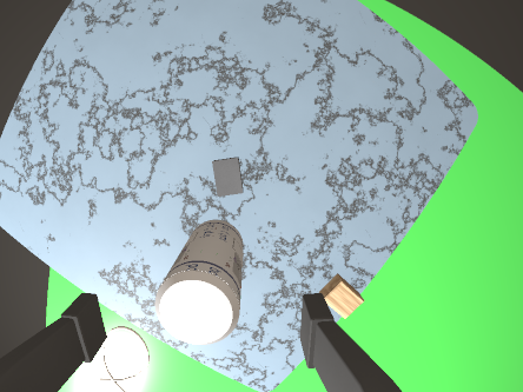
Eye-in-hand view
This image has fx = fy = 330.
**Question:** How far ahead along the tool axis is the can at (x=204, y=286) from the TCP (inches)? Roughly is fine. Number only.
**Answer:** 2

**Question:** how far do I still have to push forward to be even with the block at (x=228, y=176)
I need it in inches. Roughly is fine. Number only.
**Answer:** 7

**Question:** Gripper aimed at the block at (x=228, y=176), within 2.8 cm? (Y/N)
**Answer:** N

